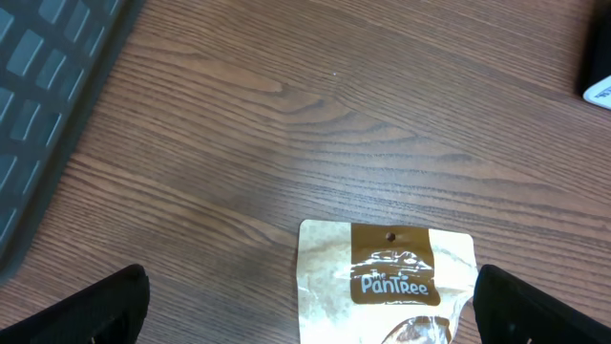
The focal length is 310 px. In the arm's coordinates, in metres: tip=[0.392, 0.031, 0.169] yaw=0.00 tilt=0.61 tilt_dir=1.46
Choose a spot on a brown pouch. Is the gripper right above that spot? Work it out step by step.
Brown pouch: at (387, 276)
Spot straight below the gripper: (290, 241)
Gap right in the image ≈ 0.076 m
Gap up in the image ≈ -0.026 m
Image right, in the arm's axes = (cos(yaw), sin(yaw)) = (cos(0.00), sin(0.00)) = (1.000, 0.000)
Image up, in the arm's axes = (-sin(yaw), cos(yaw)) = (0.000, 1.000)
Move = gap right × image right + gap up × image up = 0.076 × (1.000, 0.000) + (-0.026) × (0.000, 1.000) = (0.076, -0.026) m
Goal = tip + move = (0.392, 0.031) + (0.076, -0.026) = (0.468, 0.005) m
Length of the move = √(0.076² + (-0.026)²) = 0.080 m
Lined up (within 0.02 m)? 0.080 ≥ 0.02, so no
